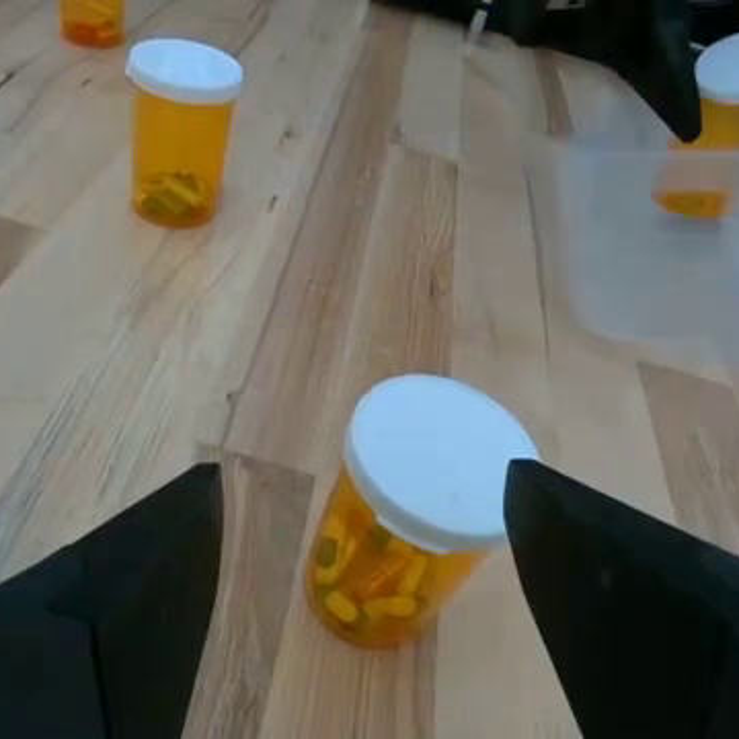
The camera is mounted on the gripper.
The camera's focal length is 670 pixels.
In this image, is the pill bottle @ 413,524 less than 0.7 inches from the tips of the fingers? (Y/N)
N
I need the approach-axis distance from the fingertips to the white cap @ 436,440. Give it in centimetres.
The white cap @ 436,440: 4.5 centimetres.
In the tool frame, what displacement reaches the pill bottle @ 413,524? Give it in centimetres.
It's 1.2 centimetres right, 2.3 centimetres down and 2.6 centimetres forward in the gripper's frame.
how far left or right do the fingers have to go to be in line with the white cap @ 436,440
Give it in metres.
My estimate is 0.019 metres right.
